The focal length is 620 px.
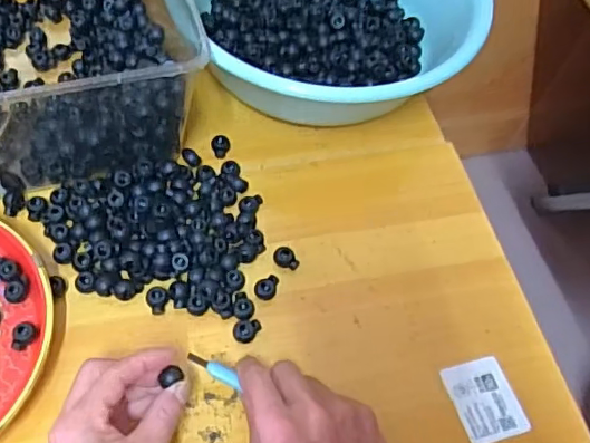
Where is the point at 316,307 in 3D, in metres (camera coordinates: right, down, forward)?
(0.016, 0.070, 0.513)

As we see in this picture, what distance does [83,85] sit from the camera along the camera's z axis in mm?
418

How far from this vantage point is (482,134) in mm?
1070

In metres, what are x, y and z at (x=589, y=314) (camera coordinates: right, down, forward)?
(0.494, 0.156, 1.124)

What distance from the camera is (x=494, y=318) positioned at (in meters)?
0.52

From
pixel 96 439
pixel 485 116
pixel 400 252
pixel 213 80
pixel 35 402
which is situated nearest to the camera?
pixel 96 439

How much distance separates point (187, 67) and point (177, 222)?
0.14m

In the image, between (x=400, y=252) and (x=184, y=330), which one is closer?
(x=184, y=330)

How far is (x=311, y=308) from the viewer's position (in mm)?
512

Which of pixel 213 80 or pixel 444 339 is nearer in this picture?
pixel 444 339

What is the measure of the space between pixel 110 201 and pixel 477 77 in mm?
643

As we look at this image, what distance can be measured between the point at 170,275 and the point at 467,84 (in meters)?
0.63

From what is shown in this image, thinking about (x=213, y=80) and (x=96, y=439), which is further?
(x=213, y=80)

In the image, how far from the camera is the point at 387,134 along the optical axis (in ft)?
1.97

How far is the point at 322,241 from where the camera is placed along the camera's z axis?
541 millimetres

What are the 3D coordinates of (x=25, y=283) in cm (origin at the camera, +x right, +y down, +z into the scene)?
(-21.3, 5.0, 47.4)

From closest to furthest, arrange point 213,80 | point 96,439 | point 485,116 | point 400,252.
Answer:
1. point 96,439
2. point 400,252
3. point 213,80
4. point 485,116

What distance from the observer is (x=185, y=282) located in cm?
49.5

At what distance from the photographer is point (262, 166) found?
0.57 m

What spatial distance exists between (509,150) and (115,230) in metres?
0.86

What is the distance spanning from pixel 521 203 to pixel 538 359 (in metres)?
0.71

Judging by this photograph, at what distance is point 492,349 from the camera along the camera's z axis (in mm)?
513

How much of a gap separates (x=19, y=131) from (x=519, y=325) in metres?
0.45
